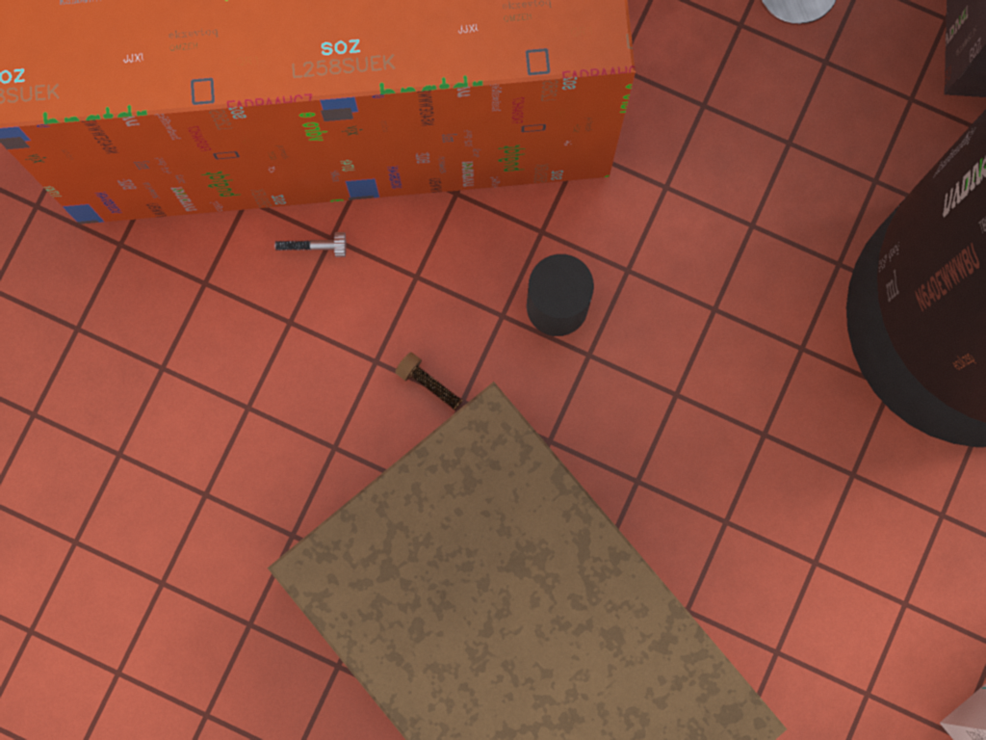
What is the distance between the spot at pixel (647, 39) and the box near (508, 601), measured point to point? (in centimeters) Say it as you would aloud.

seventeen centimetres

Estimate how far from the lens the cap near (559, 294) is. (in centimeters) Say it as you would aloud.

forty-six centimetres

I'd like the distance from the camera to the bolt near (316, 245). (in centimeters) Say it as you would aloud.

forty-eight centimetres

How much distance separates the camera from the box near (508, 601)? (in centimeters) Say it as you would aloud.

forty-three centimetres

